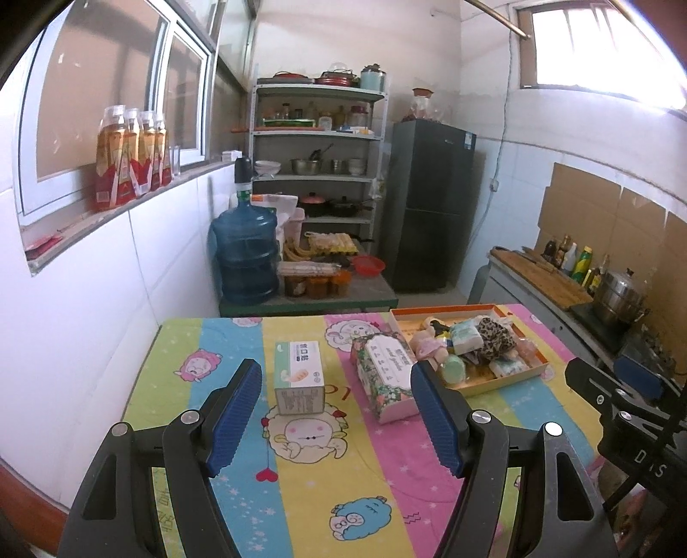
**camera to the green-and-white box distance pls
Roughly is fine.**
34 centimeters.

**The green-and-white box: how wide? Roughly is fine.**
6 centimeters.

